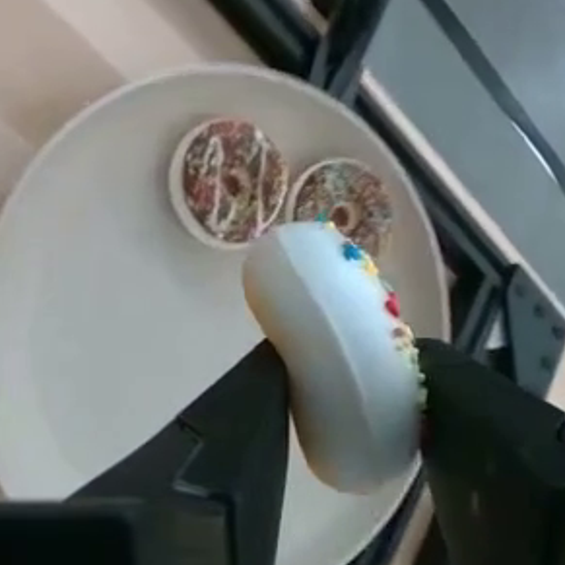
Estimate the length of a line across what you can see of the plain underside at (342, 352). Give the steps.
Physical size ≈ 4.3 cm
Edge pixels: (293, 221), (389, 478)
Size in the image = √((389 − 293)² + (478 − 221)²) = 274 px
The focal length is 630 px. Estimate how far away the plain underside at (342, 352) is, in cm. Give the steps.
Distance = focal length × physical size / size in the image = 630 × 4.3 / 274 = 9.9 cm
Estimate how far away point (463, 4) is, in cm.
168.6
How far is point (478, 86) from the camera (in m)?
1.707
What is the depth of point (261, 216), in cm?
24.5
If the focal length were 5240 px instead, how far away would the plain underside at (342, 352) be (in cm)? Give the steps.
Distance = focal length × physical size / size in the image = 5240 × 4.3 / 274 = 82.2 cm
